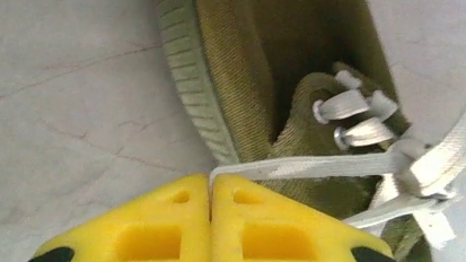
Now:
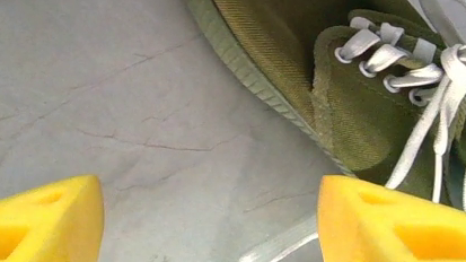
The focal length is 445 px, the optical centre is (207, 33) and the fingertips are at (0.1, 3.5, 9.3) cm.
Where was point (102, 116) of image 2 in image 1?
[75, 111]
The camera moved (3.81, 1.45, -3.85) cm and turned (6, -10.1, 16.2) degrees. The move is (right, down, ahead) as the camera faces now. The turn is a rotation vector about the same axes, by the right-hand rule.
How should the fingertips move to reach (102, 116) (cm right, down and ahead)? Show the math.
In image 1: (75, 111)
Lens distortion: small
With the camera's turn undone = (75, 111) rotated by (-6, 10.1, -16.2) degrees = (187, 179)
Disparity in x = 187 - 102 = 85 px
Pixels from centre = 187 - 207 = -20 px
Depth = (focal length * move right - pixels from centre * move ahead) / disparity = (445 * 3.81 - (-20) * (-3.85)) / 85 = (1695.45 - 77) / 85 = 1618.45 / 85 = 19.0 cm
Right of the camera = (x - centre x) * depth / focal length = (102 - 207) * 19.0 / 445 = -4.5 cm
Down from the camera = (y - centre y) * depth / focal length = (116 - 33) * 19.0 / 445 = 3.5 cm
From the fingertips = (right, down, depth) - fingertips = (-4.5, 3.5, 19.0) - (0.1, 3.5, 9.3) = (-4.6, 0.0, 9.7) cm
Between the fingers? no
